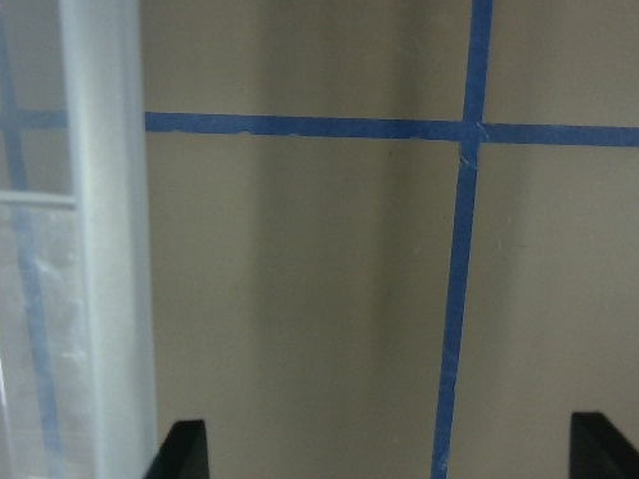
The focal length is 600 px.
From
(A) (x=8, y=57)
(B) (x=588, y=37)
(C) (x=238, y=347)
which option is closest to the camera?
(B) (x=588, y=37)

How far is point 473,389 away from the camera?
0.352m

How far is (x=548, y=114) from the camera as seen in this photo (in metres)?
0.295

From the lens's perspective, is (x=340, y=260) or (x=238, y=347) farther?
(x=238, y=347)

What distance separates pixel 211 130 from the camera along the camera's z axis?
308 millimetres

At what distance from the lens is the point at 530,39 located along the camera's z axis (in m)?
0.284

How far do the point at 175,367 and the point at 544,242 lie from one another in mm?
222

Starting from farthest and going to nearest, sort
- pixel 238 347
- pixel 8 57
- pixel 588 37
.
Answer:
pixel 238 347, pixel 8 57, pixel 588 37

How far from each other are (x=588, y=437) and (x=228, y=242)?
228 mm

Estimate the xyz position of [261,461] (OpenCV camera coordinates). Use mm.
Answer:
(-36, 138, 378)

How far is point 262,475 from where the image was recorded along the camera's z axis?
382 millimetres

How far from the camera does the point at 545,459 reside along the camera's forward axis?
0.365 m

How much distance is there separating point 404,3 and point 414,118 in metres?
0.056

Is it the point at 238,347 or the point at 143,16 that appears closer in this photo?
the point at 143,16

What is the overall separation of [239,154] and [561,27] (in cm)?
17.1

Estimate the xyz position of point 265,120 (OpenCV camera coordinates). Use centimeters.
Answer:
(-2.8, -6.1, 30.5)

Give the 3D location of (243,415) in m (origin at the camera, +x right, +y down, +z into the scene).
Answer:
(-0.046, 0.106, 0.367)

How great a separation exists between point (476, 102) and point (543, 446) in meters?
0.213

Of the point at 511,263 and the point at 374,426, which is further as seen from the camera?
the point at 374,426

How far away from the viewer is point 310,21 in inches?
11.31

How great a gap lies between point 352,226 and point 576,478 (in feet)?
0.641

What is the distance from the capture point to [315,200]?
1.044 feet

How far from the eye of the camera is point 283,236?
326 mm
